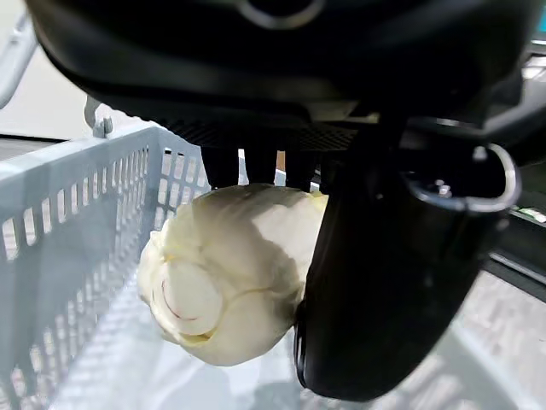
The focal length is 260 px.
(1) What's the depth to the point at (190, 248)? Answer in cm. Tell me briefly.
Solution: Looks like 8.9 centimetres.
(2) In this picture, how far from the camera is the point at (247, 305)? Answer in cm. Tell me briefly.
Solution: The depth is 8.1 centimetres.
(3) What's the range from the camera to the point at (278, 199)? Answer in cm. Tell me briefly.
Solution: 10.8 centimetres or so.
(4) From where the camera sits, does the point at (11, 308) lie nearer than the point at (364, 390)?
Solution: no
